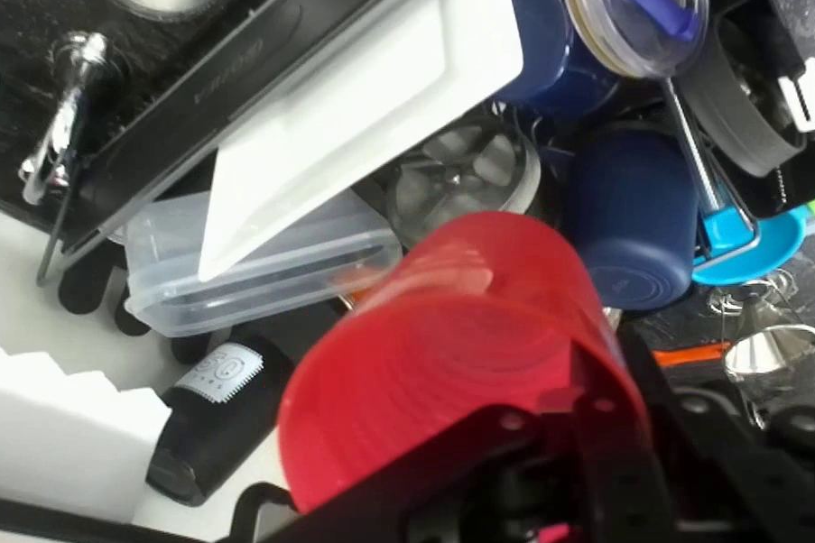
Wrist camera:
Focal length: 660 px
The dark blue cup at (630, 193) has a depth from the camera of 16.6 inches.
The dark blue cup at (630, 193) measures 3.4 inches across.
